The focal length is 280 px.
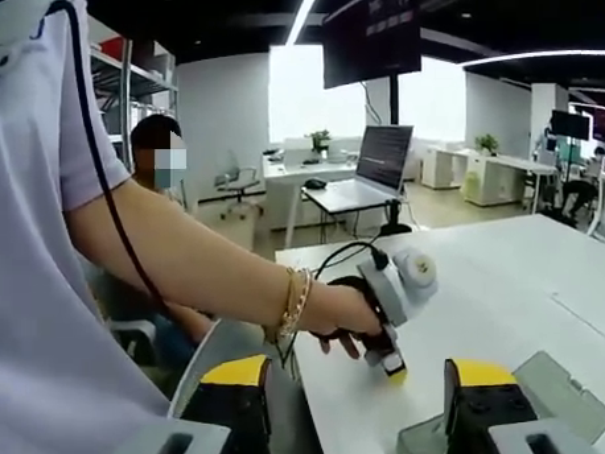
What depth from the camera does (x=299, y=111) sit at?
4.55m

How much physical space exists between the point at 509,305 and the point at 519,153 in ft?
22.38

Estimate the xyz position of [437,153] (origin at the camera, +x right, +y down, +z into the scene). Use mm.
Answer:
(2294, -1300, 4290)

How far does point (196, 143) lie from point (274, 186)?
7.665 ft

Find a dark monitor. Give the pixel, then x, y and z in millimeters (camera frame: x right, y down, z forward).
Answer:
[371,31], at (203, -669, 752)

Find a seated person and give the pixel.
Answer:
(156, 140)

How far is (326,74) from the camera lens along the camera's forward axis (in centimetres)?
111.3

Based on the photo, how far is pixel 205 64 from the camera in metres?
4.14

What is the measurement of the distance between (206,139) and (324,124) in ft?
6.81

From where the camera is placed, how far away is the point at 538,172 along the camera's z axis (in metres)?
2.72

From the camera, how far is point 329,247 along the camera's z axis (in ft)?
2.69

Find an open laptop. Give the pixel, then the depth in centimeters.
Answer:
[382,157], 98.4 centimeters

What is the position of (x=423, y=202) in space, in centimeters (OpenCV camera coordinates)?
(178.6, -37.7, 386.5)

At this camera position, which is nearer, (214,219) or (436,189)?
(214,219)

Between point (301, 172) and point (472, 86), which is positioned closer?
point (301, 172)

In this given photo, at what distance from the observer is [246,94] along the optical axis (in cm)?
439.4

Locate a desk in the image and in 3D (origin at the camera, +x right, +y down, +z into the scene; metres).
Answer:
(348, 197), at (0.155, -0.103, 0.945)

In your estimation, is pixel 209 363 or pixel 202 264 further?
pixel 209 363

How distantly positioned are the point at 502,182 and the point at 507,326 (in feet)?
13.63

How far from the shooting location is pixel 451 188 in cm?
453.2

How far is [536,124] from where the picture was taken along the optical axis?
428.2cm
